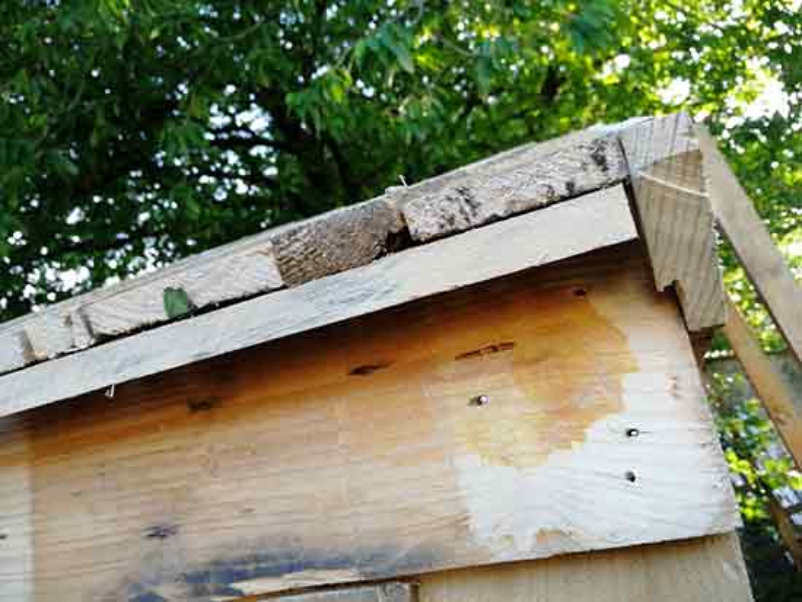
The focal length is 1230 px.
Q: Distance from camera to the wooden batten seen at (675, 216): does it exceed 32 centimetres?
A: Yes.
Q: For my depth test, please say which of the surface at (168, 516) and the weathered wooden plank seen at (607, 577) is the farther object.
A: surface at (168, 516)
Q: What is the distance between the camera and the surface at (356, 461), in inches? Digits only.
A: 23.5
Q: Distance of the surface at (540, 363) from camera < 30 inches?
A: Yes.
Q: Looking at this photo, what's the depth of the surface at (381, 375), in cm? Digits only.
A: 59.4
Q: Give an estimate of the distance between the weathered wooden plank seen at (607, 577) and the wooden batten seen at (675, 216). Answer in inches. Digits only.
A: 6.7
